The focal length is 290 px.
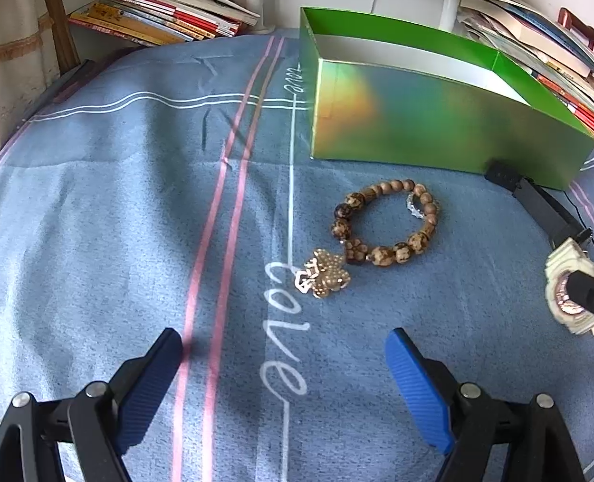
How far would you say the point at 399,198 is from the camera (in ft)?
0.58

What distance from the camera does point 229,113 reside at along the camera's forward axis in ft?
0.74

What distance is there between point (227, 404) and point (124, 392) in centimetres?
5.0

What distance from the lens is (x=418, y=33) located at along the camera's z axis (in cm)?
26.2

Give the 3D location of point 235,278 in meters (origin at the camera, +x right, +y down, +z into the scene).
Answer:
(-0.029, 0.018, 0.138)

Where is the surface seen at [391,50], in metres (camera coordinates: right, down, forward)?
(0.116, -0.230, 0.284)

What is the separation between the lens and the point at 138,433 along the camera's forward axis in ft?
0.20

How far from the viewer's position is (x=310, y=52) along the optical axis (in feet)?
0.55

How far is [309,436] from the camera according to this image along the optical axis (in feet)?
0.32

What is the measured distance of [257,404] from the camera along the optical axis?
0.341 feet

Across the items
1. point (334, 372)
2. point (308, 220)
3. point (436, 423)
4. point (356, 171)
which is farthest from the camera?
point (356, 171)

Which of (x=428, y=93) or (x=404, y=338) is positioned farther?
(x=428, y=93)

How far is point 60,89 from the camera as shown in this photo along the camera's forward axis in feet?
0.95

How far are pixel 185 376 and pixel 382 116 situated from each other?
0.17m

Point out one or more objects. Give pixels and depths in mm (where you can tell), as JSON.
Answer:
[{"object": "curtain", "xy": [6, 35]}, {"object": "open green box", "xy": [434, 111], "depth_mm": 155}, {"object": "small gold beaded ornament", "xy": [324, 275], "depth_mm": 130}, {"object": "wooden bead bracelet", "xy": [386, 223]}]

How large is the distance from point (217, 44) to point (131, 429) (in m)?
0.43

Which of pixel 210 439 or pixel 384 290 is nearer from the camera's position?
pixel 210 439

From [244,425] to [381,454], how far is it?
0.06 m
